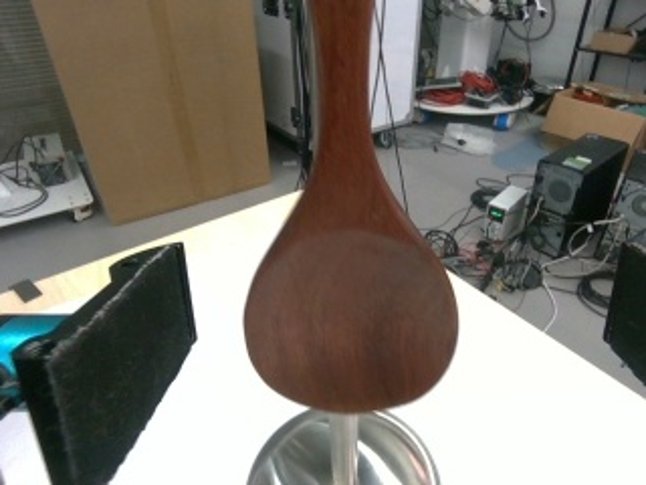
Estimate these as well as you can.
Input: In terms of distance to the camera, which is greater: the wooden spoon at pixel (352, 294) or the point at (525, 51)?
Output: the point at (525, 51)
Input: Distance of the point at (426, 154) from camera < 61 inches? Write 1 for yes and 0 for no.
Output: 0
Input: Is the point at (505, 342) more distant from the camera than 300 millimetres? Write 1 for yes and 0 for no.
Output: 1
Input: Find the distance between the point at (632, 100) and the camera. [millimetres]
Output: roughly 2270 millimetres
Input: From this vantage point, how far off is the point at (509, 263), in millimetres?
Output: roughly 1563 millimetres
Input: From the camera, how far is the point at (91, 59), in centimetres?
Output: roughly 155.1 centimetres
